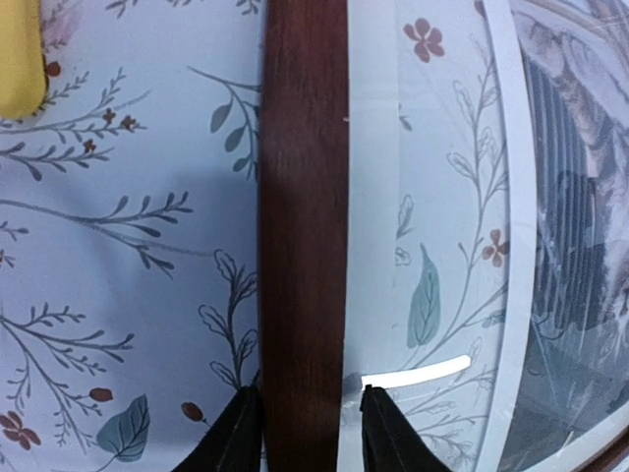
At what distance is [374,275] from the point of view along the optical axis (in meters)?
0.10

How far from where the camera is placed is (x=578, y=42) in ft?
0.39

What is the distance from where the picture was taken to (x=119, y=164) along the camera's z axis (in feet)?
0.27

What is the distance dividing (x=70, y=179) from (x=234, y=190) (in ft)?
0.16

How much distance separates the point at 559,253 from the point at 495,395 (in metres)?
0.07

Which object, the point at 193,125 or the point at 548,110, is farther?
the point at 548,110

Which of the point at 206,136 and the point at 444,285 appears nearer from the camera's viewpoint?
the point at 206,136

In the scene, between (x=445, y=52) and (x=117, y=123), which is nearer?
(x=117, y=123)

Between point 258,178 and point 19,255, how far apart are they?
0.08 metres

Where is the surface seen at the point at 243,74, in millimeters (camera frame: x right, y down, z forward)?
(-19, -45, 87)

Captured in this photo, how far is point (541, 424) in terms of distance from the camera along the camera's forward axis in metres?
0.13

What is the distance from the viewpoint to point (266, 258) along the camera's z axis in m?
0.08

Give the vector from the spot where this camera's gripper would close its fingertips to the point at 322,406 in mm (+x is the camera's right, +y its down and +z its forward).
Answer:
(3, 0, -4)

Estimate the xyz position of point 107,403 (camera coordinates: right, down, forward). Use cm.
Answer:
(-6.6, 5.6, 8.5)

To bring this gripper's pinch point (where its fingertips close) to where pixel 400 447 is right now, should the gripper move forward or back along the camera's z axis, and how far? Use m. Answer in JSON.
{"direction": "back", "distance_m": 0.033}

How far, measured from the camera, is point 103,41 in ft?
0.25

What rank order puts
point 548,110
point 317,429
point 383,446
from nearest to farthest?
point 383,446 → point 317,429 → point 548,110

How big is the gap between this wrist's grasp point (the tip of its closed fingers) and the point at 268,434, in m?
0.02

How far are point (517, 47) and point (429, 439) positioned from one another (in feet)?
0.55

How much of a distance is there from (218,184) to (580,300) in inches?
6.69

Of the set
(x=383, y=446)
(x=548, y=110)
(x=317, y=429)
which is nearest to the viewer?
(x=383, y=446)

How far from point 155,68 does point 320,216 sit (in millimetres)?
64

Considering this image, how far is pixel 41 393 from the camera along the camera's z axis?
7.9 cm

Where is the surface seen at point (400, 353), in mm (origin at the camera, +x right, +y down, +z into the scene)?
(30, 41, 105)

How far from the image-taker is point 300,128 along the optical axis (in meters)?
0.08

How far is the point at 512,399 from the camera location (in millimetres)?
122

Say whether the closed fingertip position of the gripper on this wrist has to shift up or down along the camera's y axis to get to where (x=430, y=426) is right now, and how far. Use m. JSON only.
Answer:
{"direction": "down", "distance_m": 0.026}
